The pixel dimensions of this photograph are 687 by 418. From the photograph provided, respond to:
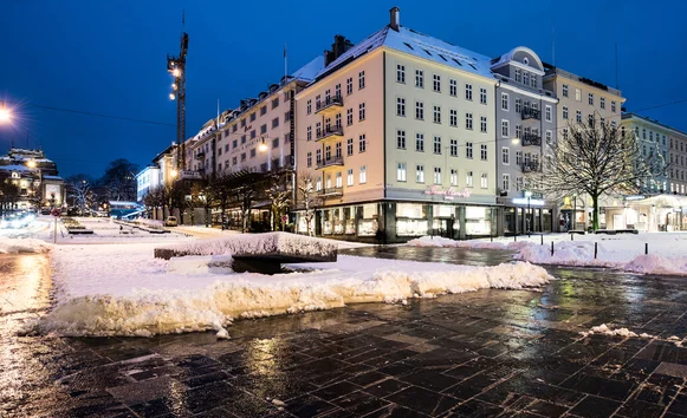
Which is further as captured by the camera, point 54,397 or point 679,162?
point 679,162

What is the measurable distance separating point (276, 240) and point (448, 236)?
111ft

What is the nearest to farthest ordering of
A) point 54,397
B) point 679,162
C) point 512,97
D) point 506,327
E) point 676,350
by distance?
point 54,397, point 676,350, point 506,327, point 512,97, point 679,162

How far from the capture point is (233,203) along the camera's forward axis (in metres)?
62.1

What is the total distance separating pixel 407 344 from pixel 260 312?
305 cm

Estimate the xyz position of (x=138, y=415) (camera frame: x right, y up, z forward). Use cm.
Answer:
(-179, -181, 382)

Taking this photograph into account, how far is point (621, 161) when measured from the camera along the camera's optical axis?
1570 inches

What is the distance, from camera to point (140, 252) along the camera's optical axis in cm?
2338

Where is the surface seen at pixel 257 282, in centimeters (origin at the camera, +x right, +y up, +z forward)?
(-173, -148, 875)

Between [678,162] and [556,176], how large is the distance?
54.1m

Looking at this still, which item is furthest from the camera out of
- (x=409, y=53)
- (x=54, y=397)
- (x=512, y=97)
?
(x=512, y=97)

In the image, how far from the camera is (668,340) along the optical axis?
6.28 metres

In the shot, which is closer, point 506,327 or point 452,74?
point 506,327

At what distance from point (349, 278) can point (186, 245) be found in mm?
6981

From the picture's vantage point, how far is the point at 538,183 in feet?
154

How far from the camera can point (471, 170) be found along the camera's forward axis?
44.1 metres

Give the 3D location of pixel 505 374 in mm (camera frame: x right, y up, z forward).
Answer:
(1799, -1845, 4822)

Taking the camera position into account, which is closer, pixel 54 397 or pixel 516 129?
pixel 54 397

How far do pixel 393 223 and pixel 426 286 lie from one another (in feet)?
91.1

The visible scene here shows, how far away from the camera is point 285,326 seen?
7.26m

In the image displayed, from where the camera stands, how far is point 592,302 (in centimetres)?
938

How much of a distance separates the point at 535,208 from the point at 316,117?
27.2m

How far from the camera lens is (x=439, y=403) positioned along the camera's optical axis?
403 cm
